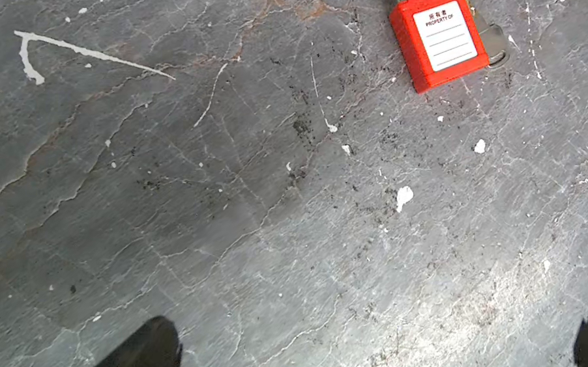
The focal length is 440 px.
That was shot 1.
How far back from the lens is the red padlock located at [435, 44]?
About 209 mm.
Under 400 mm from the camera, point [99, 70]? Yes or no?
Yes.
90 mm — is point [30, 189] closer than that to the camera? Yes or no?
No.
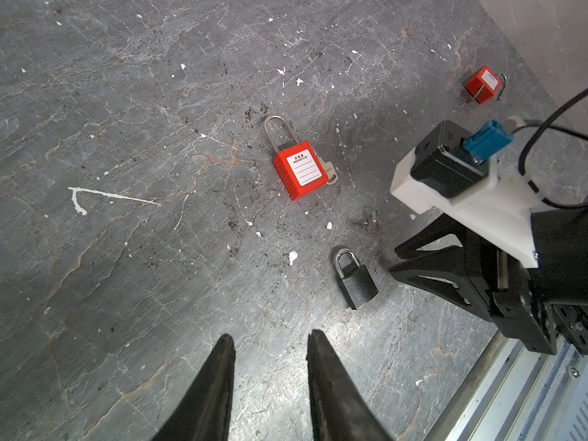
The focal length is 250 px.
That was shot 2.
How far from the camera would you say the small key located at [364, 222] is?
About 279 mm.
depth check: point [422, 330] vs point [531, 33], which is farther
Point [531, 33].
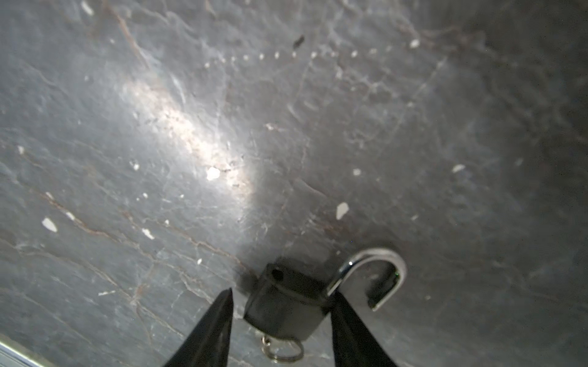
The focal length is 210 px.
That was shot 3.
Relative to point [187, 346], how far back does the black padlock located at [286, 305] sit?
About 24 mm.
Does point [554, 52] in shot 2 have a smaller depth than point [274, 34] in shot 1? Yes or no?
No.
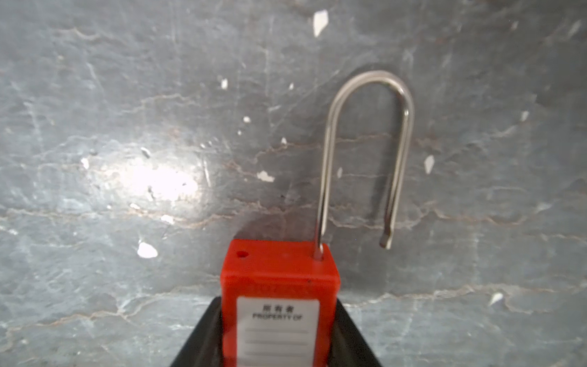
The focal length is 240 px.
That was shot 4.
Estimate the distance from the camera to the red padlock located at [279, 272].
About 76 mm.
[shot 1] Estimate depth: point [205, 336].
About 224 mm.
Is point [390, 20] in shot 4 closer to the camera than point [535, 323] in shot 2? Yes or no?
Yes.
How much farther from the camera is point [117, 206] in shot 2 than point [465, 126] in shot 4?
107 mm.
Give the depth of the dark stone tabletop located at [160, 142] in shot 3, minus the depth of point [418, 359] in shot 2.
-184 mm.
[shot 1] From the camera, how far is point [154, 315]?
About 223 mm.
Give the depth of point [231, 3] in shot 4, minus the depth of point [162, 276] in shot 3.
-45 mm.
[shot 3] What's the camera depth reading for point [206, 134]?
About 73 mm.
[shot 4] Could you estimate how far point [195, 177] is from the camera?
About 81 mm.
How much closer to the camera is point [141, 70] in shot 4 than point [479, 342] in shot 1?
166 mm.
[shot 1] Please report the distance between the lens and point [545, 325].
About 234 mm.
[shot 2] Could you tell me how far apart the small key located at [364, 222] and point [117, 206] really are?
About 239 mm.
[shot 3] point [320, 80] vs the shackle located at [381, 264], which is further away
The shackle located at [381, 264].
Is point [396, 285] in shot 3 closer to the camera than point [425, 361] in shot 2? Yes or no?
Yes.
